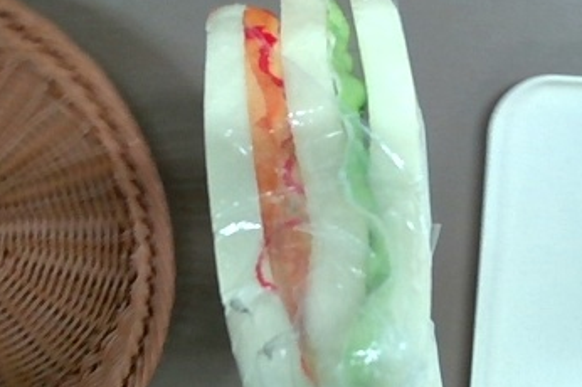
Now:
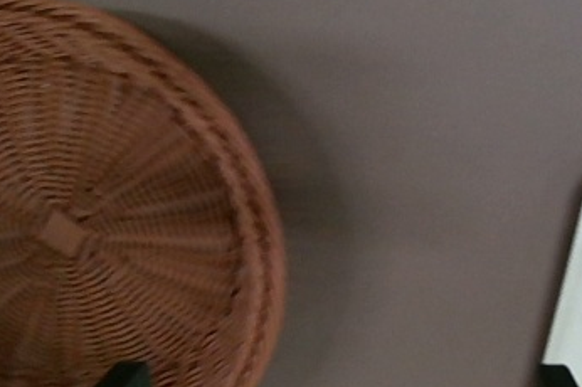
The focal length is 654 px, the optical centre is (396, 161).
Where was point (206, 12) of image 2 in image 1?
out of view
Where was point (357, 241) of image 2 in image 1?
hidden
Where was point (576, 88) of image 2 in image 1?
[466, 12]
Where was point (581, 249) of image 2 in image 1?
[498, 186]
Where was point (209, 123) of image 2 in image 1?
[67, 72]
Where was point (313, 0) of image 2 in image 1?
out of view
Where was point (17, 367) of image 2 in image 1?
out of view
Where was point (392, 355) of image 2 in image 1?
hidden
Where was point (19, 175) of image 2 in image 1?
out of view
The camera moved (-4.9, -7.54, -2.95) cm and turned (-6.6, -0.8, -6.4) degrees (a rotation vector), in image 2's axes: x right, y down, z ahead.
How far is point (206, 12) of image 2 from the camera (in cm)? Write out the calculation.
Same point in image 1: out of view, so can't triangulate
Depth by eye ≈ 37.8 cm
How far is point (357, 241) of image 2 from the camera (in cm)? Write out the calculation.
Same point in image 1: hidden, so can't triangulate
Depth by eye ≈ 40.9 cm
